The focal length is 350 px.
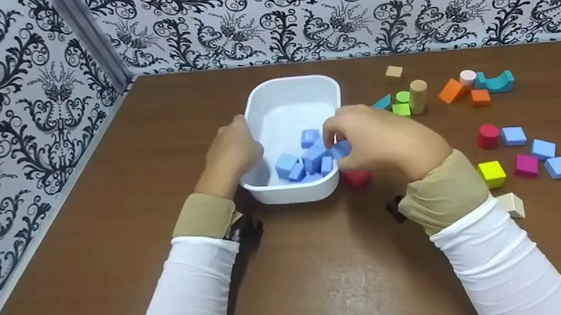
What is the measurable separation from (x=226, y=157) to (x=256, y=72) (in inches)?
15.66

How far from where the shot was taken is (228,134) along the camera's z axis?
1.790ft

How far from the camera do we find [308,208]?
546mm

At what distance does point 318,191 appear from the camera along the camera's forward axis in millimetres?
526

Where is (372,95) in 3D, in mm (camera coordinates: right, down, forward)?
(193, -130, 714)

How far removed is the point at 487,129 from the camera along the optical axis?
524 mm

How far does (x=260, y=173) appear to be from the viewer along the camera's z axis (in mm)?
603

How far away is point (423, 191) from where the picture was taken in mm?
342

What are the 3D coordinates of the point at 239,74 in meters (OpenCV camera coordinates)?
(-0.097, -0.198, 0.859)

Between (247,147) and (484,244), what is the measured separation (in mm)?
337

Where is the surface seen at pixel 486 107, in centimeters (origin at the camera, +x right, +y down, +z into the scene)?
(37.4, -9.0, 58.9)

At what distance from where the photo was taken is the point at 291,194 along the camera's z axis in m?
0.525

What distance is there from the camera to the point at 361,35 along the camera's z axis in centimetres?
73.9

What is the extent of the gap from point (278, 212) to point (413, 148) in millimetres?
260

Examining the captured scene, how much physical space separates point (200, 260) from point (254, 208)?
14.1cm

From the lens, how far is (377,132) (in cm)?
38.4
